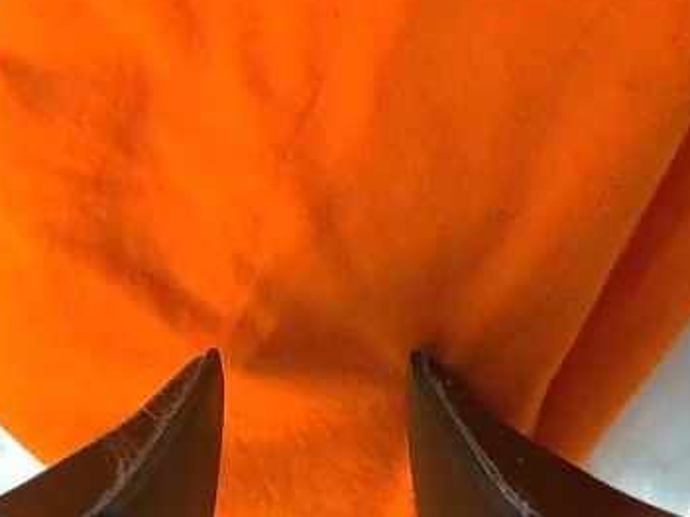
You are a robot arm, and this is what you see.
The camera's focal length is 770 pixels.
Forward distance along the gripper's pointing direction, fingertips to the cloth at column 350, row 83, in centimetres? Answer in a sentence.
Counting only the direction the gripper points, the cloth at column 350, row 83 is ahead of the jaw tips by 3.8 centimetres.
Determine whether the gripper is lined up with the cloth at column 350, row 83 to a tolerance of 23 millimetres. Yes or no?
no
